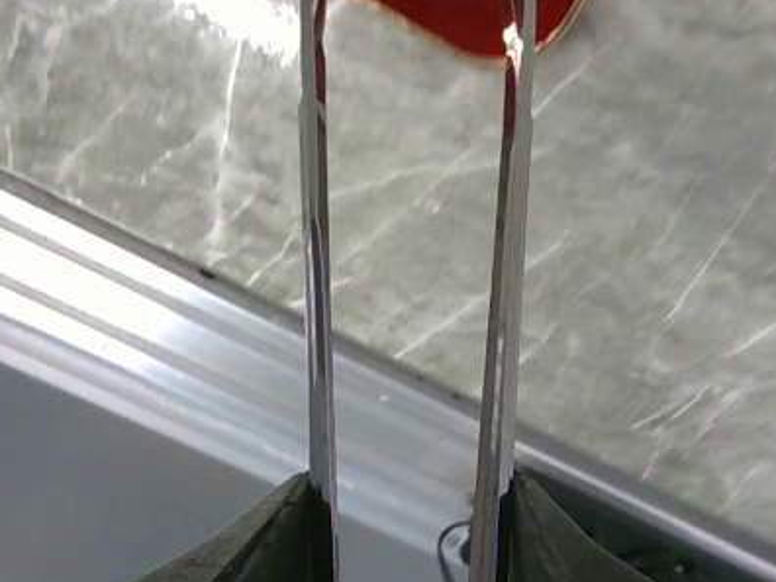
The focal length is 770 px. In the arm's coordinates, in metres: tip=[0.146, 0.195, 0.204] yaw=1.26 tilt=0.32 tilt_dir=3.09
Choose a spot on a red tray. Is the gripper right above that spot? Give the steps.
Red tray: pixel (455, 4)
Where the gripper would land: (471, 184)
Gap right in the picture ~ -0.007 m
Gap up in the picture ~ 0.067 m
Picture right, in the arm's axes = (cos(yaw), sin(yaw)) = (cos(1.26), sin(1.26)) = (0.306, 0.952)
Picture up, in the arm's axes = (-sin(yaw), cos(yaw)) = (-0.952, 0.306)
Move = gap right * picture right + gap up * picture up = -0.007 * (0.306, 0.952) + 0.067 * (-0.952, 0.306) = (-0.066, 0.014) m
New position = tip + move = (0.146, 0.195) + (-0.066, 0.014) = (0.080, 0.209) m
Distance to move = sqrt((-0.066)**2 + 0.014**2) = 0.067 m
Lined up (within 0.02 m)? 0.067 >= 0.02, so no
